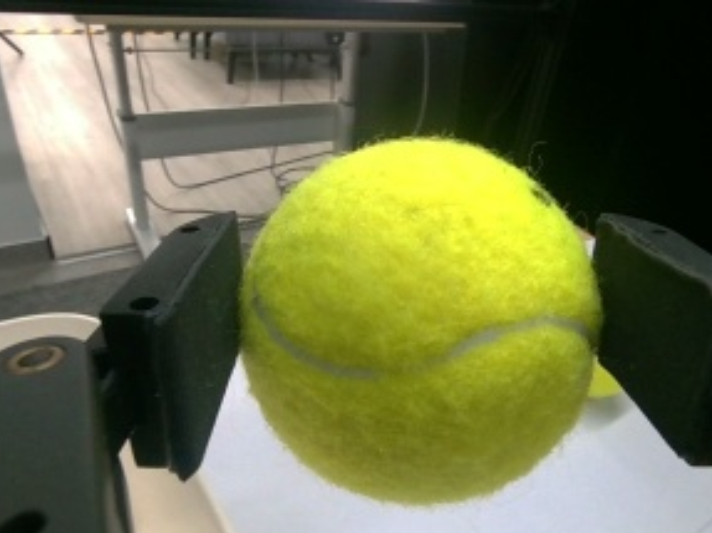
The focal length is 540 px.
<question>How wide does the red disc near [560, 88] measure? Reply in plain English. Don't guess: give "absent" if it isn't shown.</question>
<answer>absent</answer>
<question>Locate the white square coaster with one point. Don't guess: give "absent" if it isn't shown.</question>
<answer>absent</answer>
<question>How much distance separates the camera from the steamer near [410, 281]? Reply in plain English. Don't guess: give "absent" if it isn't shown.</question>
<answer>absent</answer>
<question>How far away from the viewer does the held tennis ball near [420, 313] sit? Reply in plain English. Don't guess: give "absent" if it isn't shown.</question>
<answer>The camera's distance to the held tennis ball near [420, 313] comes out to 3.4 inches.</answer>
